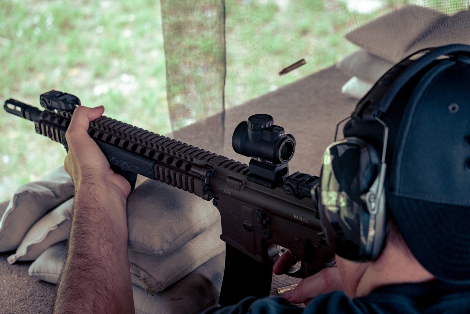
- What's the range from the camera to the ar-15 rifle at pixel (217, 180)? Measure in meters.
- 1.011 m
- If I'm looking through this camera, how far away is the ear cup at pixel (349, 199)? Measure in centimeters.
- 72.4 cm
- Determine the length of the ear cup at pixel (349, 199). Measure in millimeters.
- 116 mm
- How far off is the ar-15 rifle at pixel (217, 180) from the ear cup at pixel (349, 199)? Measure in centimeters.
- 31.6 cm
